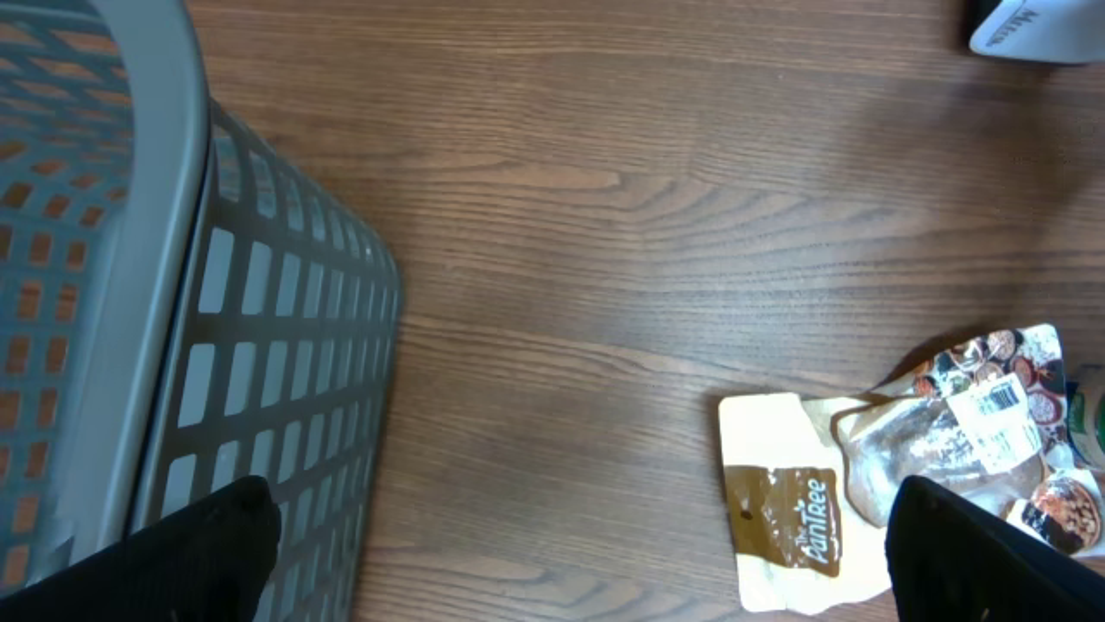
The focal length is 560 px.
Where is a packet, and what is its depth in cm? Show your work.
Pixel: (960, 424)
Edge pixels: (729, 509), (1065, 439)
Size in pixels = sqrt((1065 - 729)^2 + (509 - 439)^2) = 343 px
Actual size: about 19.8 cm
Distance from the camera = focal length * actual size / size in pixels = 560 * 19.8 / 343 = 32.3 cm
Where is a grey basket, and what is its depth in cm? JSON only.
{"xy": [235, 299], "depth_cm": 18.5}
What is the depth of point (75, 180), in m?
0.36
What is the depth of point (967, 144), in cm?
37.7
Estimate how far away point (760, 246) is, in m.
0.39
